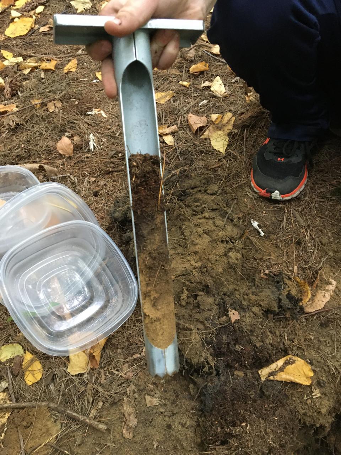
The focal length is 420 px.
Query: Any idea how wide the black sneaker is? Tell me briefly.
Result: 4 inches
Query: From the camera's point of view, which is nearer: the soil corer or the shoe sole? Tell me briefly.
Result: The soil corer is in front.
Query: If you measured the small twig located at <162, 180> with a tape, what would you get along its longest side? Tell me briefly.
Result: I'd guess 3 inches.
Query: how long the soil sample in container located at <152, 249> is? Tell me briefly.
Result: About 10 inches.
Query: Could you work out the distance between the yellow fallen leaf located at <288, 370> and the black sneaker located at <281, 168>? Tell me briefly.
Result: That's roughly 14 inches.
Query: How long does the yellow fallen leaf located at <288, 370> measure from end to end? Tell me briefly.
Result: I'd say 3 inches.
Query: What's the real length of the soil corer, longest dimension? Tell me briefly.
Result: It comes to about 18 inches.
